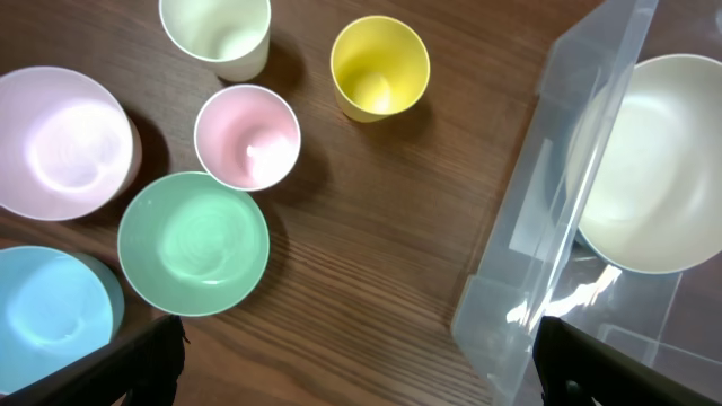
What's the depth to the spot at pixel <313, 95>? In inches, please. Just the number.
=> 14.0
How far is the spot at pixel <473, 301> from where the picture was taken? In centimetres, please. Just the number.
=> 35.8
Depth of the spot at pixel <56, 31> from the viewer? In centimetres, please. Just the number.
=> 32.4
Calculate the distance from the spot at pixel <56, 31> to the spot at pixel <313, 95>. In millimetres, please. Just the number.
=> 233
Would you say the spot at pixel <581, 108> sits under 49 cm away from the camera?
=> Yes
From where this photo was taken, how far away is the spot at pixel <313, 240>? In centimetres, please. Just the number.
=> 35.8
